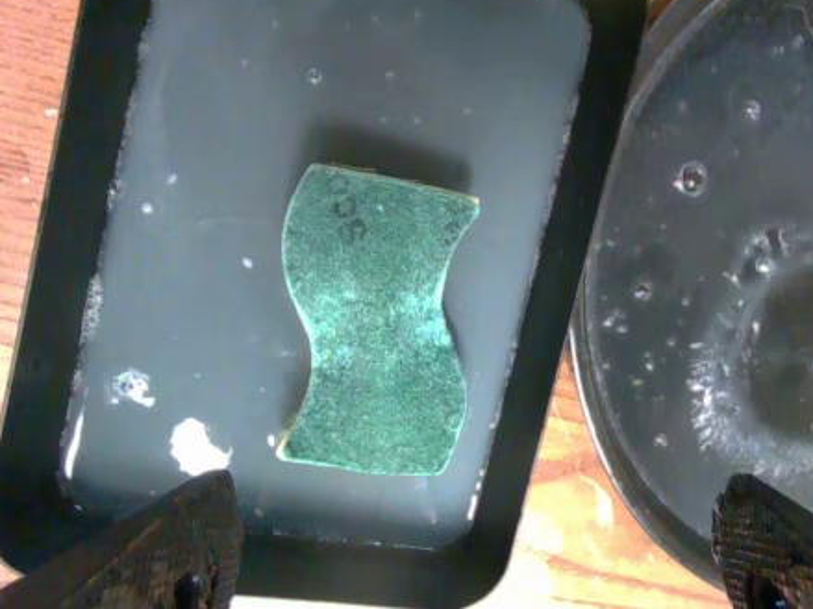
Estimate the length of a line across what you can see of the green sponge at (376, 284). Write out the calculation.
True size ≈ 11.6 cm
Edge pixels: (366, 471), (383, 177)
Apparent size = √((383 - 366)² + (471 - 177)²) = 294 px
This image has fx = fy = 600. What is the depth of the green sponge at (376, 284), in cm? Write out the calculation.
Distance = focal length × true size / apparent size = 600 × 11.6 / 294 = 23.7 cm
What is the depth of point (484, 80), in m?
0.253
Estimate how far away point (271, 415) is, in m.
0.249
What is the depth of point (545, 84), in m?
0.260
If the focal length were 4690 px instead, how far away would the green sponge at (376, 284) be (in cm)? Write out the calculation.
Distance = focal length × true size / apparent size = 4690 × 11.6 / 294 = 185.0 cm
